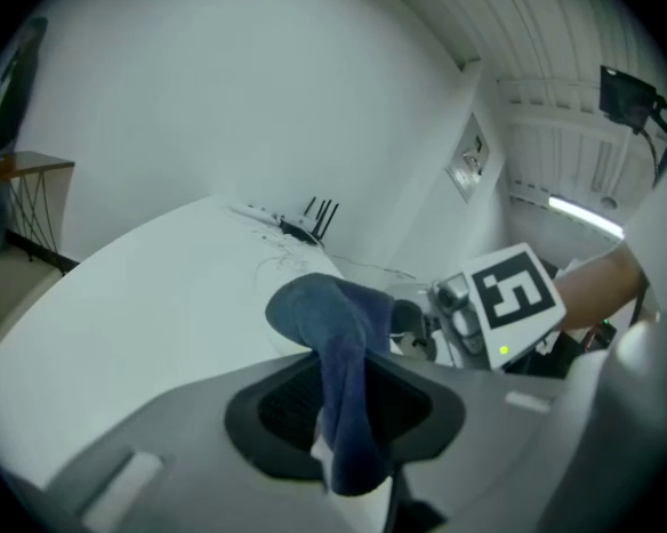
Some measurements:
Nearer to camera: the cloth @ <337, 331>, or the surface at <265, 322>? Reply in plain English.
From the camera's viewpoint, the closer of the cloth @ <337, 331> and the surface at <265, 322> is the cloth @ <337, 331>.
The surface at <422, 229> is how far from the camera? Reply in plain English.
Relative to the camera, the surface at <422, 229> sits at a depth of 108.7 cm.
If I drew a straight line from the cloth @ <337, 331> to the surface at <399, 312>, how long would it be? Reply in plain English.
The surface at <399, 312> lies at a distance from the cloth @ <337, 331> of about 11.3 cm.
Out of the surface at <239, 151> and the surface at <451, 348>, which is closer in? Reply in plain English.
Of the two, the surface at <239, 151> and the surface at <451, 348>, the one nearest the camera is the surface at <451, 348>.
Which sits further from the lens, the surface at <399, 312> or the surface at <398, 182>? Reply in plain English.
Given the surface at <398, 182> and the surface at <399, 312>, the farther one from the lens is the surface at <398, 182>.
